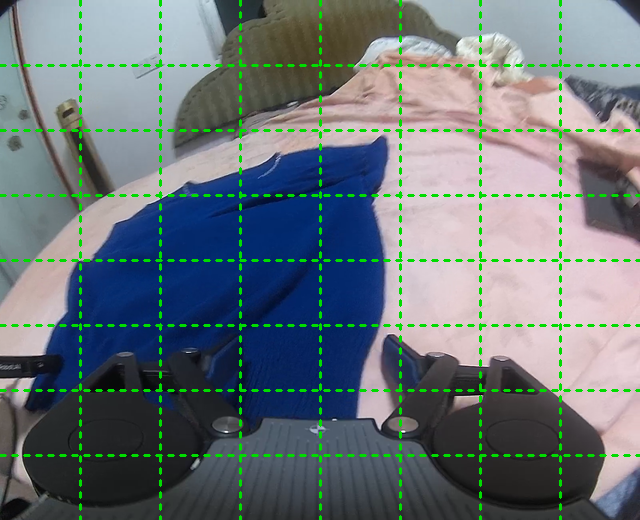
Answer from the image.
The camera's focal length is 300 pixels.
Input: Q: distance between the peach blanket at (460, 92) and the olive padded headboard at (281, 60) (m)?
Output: around 1.19 m
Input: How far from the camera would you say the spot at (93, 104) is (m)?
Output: around 1.12 m
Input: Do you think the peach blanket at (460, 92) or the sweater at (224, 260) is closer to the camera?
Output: the sweater
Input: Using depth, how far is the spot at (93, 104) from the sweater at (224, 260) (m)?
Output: around 1.71 m
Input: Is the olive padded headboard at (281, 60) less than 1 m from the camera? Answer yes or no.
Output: no
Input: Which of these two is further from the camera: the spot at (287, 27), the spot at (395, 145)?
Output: the spot at (287, 27)
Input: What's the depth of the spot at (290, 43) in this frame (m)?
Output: around 1.28 m
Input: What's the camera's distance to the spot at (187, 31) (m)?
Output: around 1.12 m
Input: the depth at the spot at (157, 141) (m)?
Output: around 1.38 m
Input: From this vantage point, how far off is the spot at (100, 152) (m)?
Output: around 1.27 m
